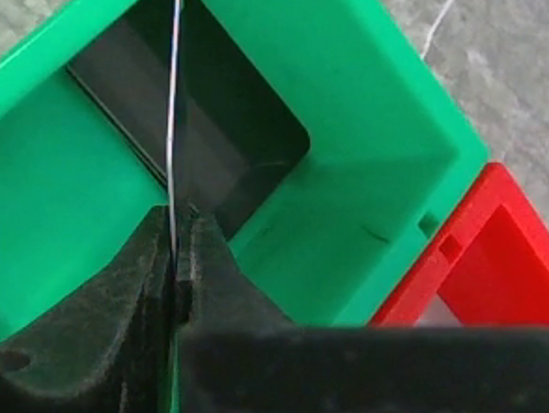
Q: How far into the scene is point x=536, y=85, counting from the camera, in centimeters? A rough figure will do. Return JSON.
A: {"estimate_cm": 36}
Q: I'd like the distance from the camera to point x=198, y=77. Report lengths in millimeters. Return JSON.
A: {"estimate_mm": 261}
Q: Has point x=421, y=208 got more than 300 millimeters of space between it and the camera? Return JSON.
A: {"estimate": false}
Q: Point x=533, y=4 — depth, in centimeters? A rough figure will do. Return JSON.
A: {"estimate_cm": 36}
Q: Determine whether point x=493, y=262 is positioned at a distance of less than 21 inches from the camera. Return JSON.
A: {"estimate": true}
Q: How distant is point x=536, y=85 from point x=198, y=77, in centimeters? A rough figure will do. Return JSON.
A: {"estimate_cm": 19}
